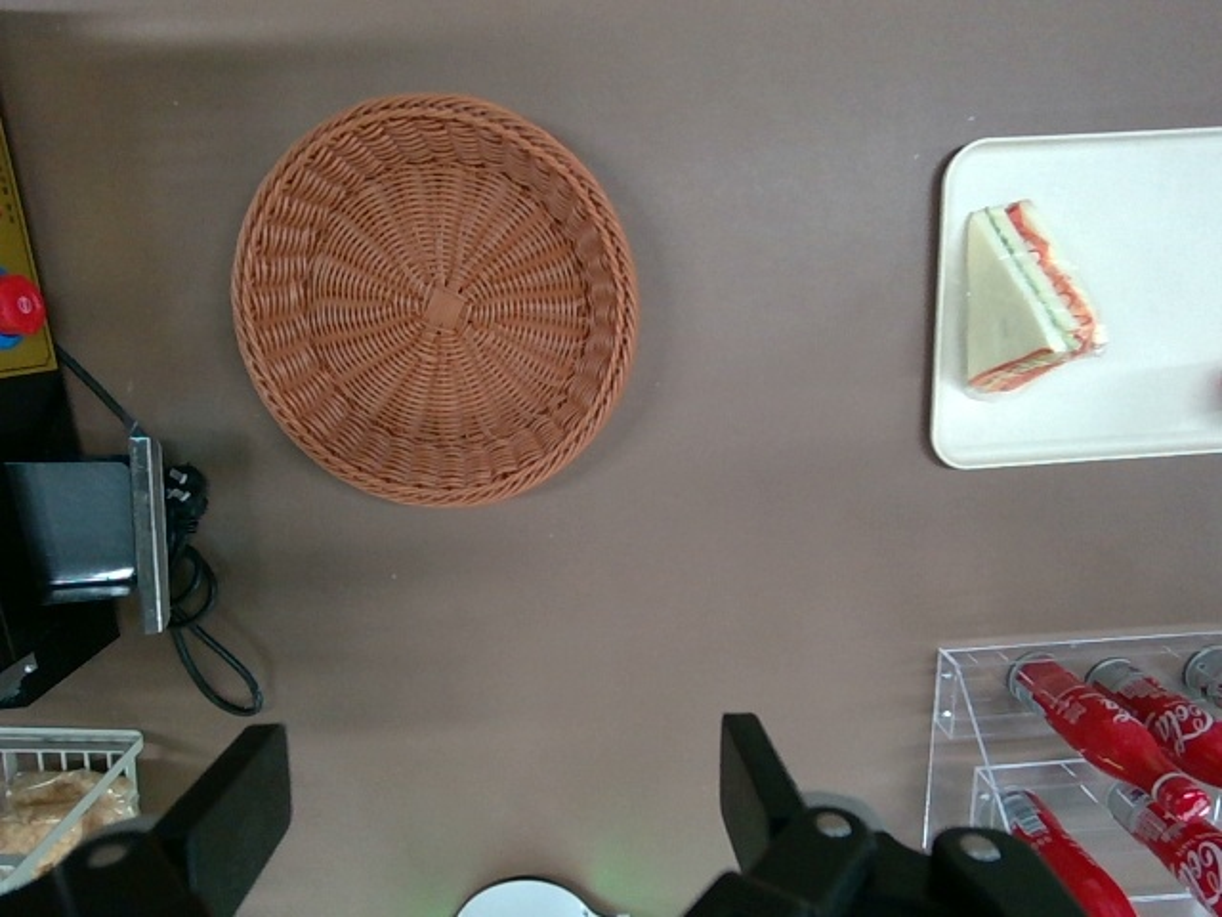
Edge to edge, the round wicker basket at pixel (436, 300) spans twenty-nine centimetres.
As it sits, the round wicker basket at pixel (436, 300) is five centimetres tall.
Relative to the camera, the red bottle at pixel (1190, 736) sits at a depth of sixty-one centimetres.
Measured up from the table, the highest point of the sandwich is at ten centimetres.
